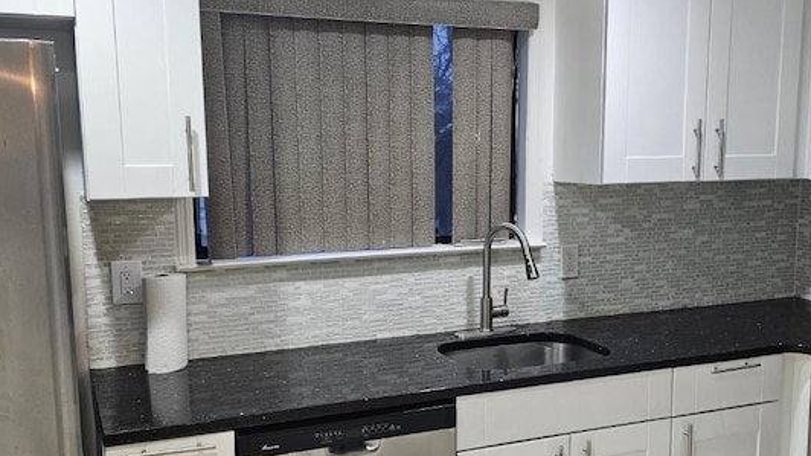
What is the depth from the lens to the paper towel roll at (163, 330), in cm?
254.1
